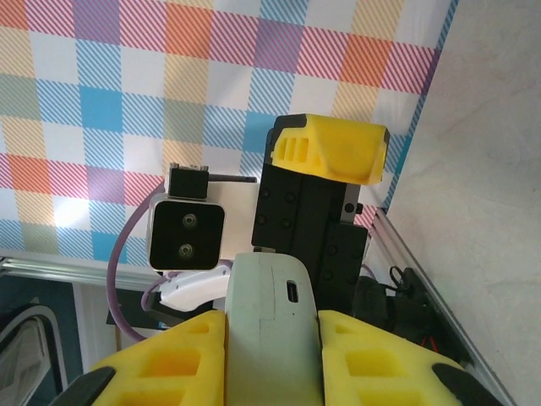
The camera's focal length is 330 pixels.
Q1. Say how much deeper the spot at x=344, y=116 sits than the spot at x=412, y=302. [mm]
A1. 181

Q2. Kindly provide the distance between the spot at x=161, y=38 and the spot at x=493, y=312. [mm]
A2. 703

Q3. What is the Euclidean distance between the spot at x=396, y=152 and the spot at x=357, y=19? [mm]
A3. 283

